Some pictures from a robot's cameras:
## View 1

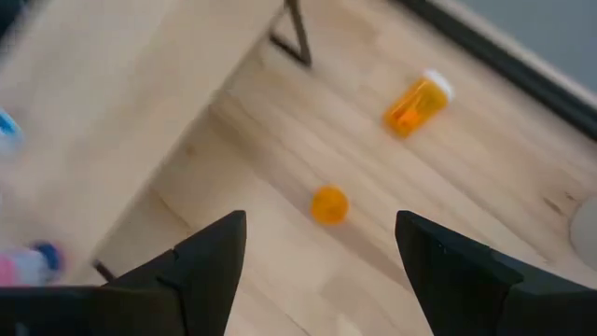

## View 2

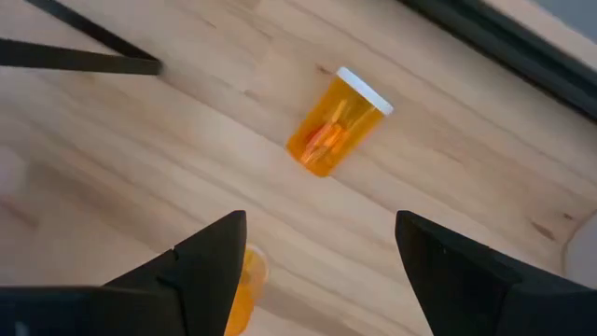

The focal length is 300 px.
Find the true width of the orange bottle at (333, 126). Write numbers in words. four centimetres
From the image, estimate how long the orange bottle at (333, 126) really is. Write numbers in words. seven centimetres
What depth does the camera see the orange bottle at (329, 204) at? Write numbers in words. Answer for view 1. thirty-one centimetres
